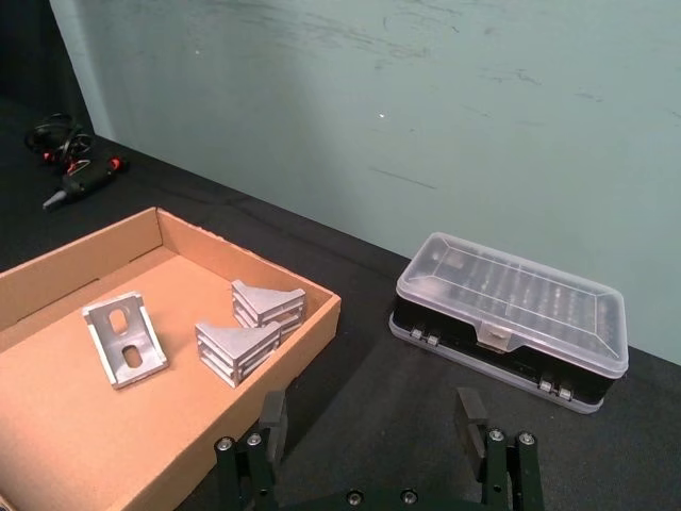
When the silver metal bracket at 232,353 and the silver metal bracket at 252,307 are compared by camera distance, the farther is the silver metal bracket at 252,307.
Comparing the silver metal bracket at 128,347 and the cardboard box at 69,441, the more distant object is the silver metal bracket.
